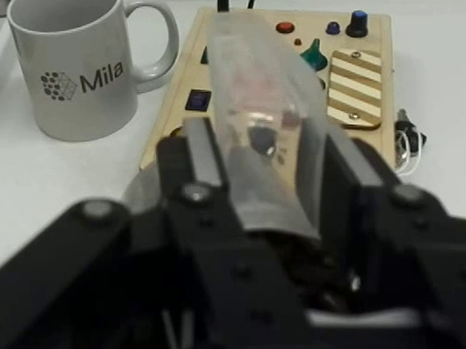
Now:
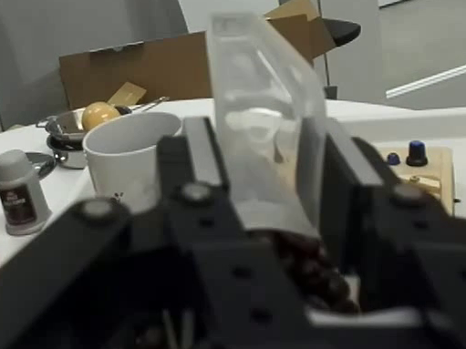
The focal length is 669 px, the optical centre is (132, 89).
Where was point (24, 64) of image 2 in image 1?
out of view
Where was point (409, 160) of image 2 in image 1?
[350, 30]
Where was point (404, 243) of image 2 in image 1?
on the gripper
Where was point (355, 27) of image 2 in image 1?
out of view
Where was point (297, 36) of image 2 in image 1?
out of view
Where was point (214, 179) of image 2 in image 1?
on the gripper
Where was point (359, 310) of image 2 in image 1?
on the gripper
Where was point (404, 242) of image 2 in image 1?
on the gripper
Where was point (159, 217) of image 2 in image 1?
on the gripper
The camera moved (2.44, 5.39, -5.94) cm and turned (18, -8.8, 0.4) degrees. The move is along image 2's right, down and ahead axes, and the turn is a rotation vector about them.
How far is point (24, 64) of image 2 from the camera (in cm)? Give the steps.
Match in image 1: out of view, so can't triangulate
Depth ≈ 116.3 cm
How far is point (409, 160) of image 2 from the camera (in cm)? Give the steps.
Match in image 1: (350, 30)
Lens distortion: small
Without the rotation = (350, 30) rotated by (-18, 8.8, -0.4) degrees = (478, 244)
Parallax in y = 244 − 160 = 84 px
Pixels from centre = 244 − 89 = 155 px
Depth = (focal length × move down − pixels from centre × move ahead) ÷ parallax = (669 × 5.39 − 155 × (-5.94)) ÷ 84 = (3605.91 − (-920.7)) ÷ 84 = 4526.61 ÷ 84 = 53.9 cm
